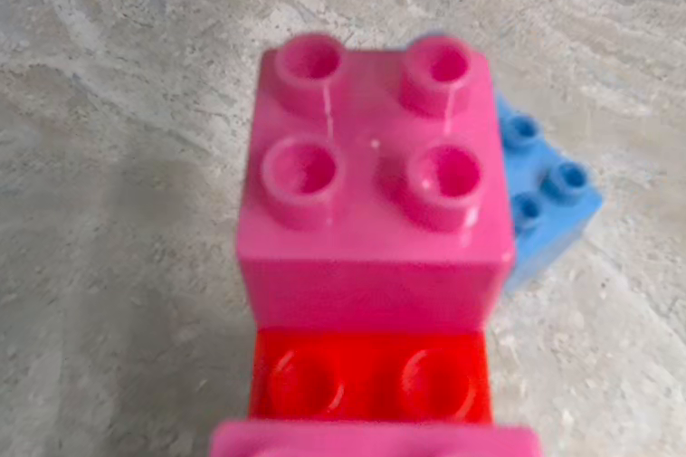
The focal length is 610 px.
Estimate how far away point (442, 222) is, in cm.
6.9
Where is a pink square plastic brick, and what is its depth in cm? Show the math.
Position in the image: (373, 217)
Edges: (375, 330), (377, 51)
Apparent size = √((377 − 375)² + (330 − 51)²) = 279 px
Real size ≈ 3.5 cm
Distance from the camera = focal length × real size / apparent size = 610 × 3.5 / 279 = 7.7 cm
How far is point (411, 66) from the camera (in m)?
0.078
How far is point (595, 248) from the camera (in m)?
0.158
